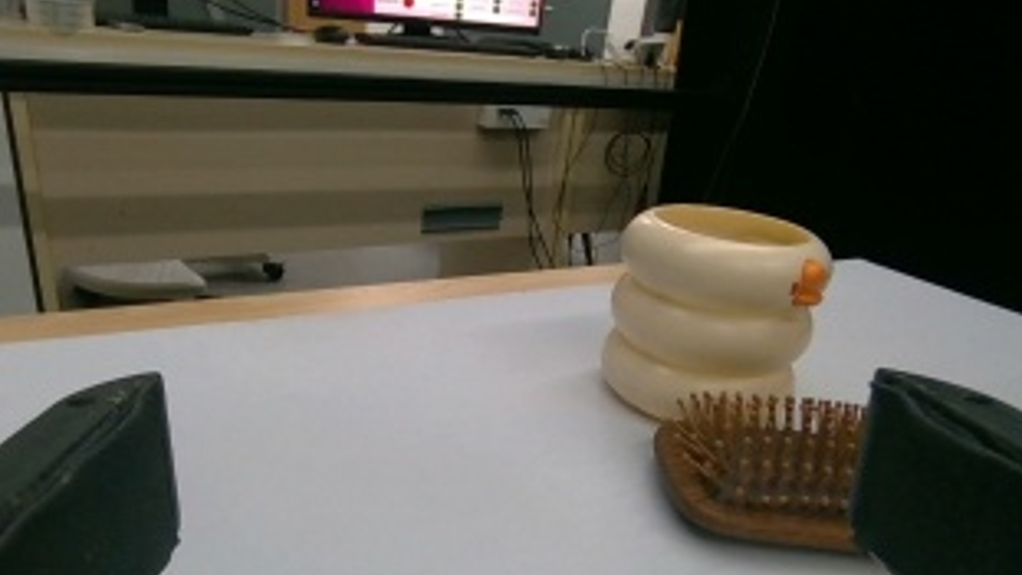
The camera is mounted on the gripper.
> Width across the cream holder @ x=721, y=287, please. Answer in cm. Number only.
9.6
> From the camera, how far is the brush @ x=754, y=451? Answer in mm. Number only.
304
